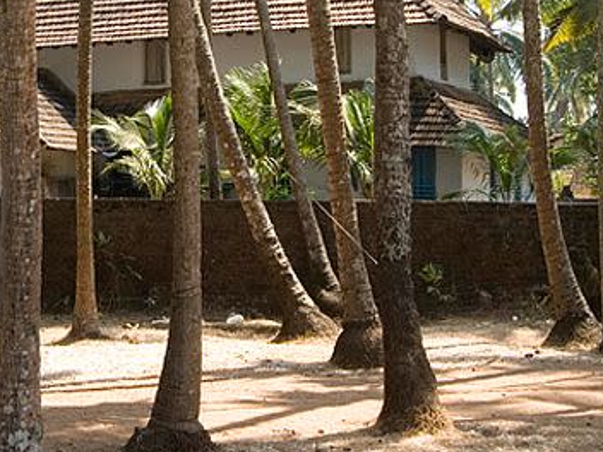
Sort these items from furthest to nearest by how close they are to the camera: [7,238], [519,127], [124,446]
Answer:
[519,127] → [124,446] → [7,238]

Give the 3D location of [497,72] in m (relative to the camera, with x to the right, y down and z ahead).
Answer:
(8.24, -6.49, 62.87)

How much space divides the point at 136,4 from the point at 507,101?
3818 centimetres

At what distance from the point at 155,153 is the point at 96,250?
3.08m

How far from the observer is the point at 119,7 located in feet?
96.1

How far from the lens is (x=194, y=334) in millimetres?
9266

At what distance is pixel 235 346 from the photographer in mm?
16541

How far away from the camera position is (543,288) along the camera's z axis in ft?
63.8

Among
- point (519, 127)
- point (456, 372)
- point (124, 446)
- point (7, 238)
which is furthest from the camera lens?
point (519, 127)

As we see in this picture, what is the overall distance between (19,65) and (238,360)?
9.37 metres

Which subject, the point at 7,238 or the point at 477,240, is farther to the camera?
the point at 477,240

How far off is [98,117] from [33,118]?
1656 cm

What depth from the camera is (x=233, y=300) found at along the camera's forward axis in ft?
64.6

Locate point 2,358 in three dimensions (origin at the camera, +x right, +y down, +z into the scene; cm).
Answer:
(-122, 54, 596)

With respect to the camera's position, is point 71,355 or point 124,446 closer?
point 124,446

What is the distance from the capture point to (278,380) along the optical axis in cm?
1331

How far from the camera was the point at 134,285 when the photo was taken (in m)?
19.9

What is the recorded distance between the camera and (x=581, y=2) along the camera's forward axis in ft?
95.0

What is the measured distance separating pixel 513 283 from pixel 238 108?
5490mm

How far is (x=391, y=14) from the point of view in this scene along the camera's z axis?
398 inches

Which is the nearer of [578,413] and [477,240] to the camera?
[578,413]

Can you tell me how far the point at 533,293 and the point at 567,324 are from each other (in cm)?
305

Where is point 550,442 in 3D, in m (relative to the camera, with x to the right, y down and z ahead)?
(1.64, 1.43, 10.08)
